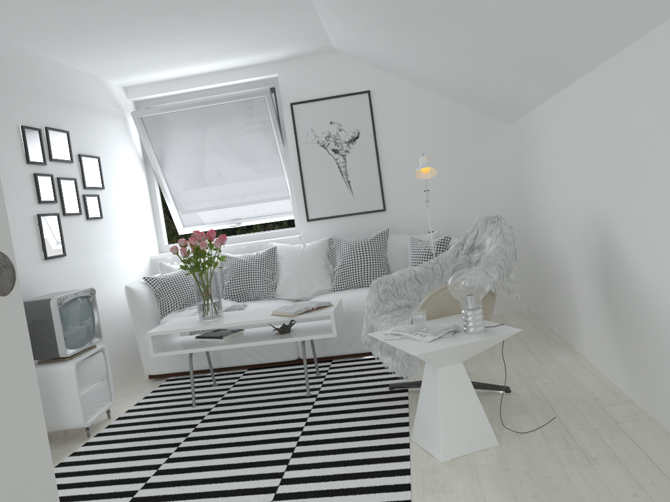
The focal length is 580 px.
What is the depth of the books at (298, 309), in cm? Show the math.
Edge pixels: (273, 315), (328, 301)
Physical span ~ 36.4 cm
Apparent span = sqrt((328 - 273)**2 + (315 - 301)**2) = 57 px
Distance = focal length * physical span / apparent span = 580 * 36.4 / 57 = 370.4 cm
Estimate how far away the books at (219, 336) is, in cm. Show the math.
Edge pixels: (196, 335), (242, 335)
Physical span ~ 30.5 cm
Apparent span = 242 - 196 = 46 px
Distance = focal length * physical span / apparent span = 580 * 30.5 / 46 = 384.6 cm
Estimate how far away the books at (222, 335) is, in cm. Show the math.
Edge pixels: (197, 335), (242, 333)
Physical span ~ 30.1 cm
Apparent span = sqrt((242 - 197)**2 + (335 - 333)**2) = 45 px
Distance = focal length * physical span / apparent span = 580 * 30.1 / 45 = 388.0 cm
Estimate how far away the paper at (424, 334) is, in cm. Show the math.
Edge pixels: (385, 335), (460, 328)
Physical span ~ 34.3 cm
Apparent span = sqrt((460 - 385)**2 + (335 - 328)**2) = 75 px
Distance = focal length * physical span / apparent span = 580 * 34.3 / 75 = 265.3 cm
